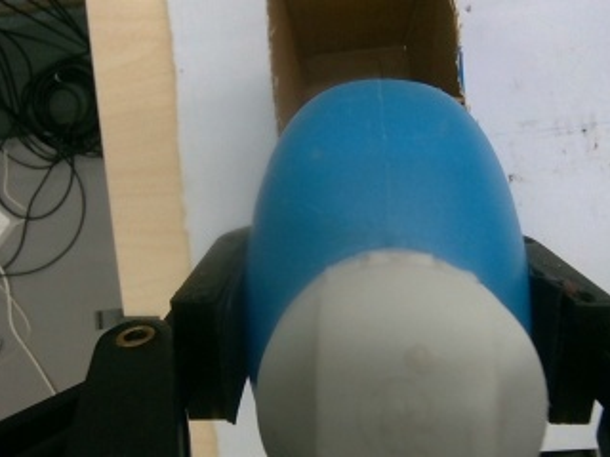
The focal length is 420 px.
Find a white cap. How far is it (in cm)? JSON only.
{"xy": [401, 374], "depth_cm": 5.1}
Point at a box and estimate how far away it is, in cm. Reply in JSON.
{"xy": [342, 40], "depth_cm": 34.9}
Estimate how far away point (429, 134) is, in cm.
7.2
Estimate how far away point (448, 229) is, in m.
0.065
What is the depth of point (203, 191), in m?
0.400
